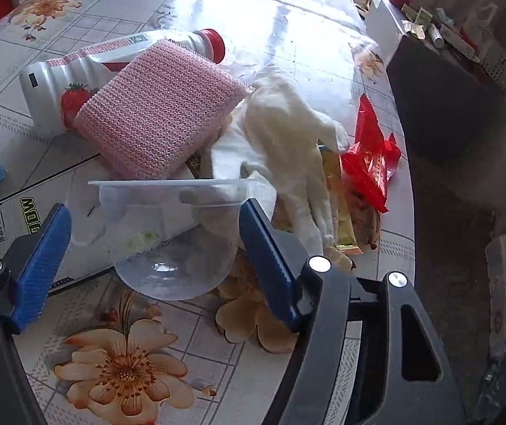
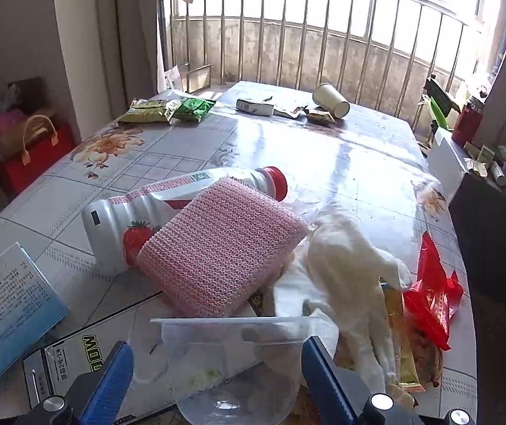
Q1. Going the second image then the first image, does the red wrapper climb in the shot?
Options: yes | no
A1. yes

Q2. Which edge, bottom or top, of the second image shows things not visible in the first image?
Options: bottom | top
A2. top

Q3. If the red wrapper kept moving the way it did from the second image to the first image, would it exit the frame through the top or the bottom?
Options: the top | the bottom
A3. the top

